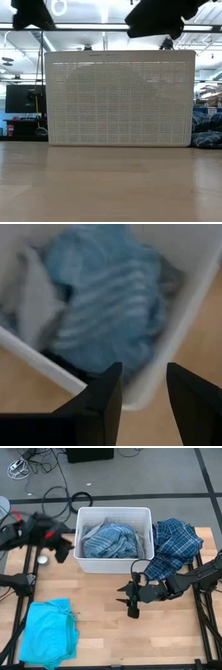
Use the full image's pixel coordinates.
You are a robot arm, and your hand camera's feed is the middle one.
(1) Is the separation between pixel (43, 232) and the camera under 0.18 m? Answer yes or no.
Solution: no
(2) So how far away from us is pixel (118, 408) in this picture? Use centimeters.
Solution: 8.6 cm
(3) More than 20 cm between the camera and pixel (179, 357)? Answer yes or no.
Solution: yes
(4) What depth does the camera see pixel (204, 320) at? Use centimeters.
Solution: 50.1 cm
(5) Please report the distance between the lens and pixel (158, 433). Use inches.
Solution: 14.5 in
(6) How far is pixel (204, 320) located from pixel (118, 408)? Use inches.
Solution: 19.0 in
